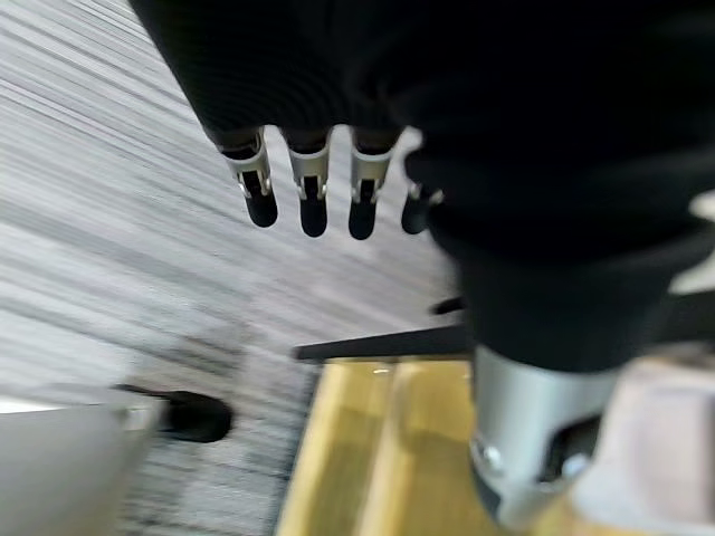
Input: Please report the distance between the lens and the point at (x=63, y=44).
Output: 20.7 in
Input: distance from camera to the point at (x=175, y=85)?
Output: 22.9 in
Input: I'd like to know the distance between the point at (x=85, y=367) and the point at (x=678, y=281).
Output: 23.8 in
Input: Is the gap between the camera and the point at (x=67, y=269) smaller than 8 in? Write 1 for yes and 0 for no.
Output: 0
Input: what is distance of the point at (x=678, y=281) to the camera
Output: 2.0 in
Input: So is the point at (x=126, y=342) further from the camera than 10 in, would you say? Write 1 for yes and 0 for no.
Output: 1
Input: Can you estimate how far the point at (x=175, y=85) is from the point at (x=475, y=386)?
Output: 28.0 in
